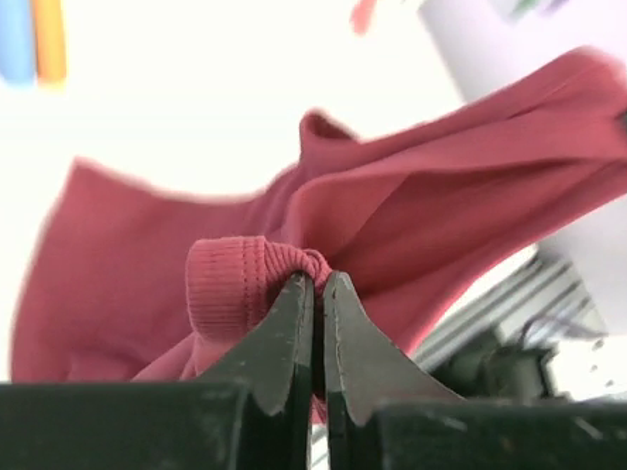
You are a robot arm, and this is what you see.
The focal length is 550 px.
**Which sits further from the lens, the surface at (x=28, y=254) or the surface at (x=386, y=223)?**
surface at (x=28, y=254)

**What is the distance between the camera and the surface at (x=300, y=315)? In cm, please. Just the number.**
10.9

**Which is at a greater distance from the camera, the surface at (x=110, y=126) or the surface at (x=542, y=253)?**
surface at (x=542, y=253)

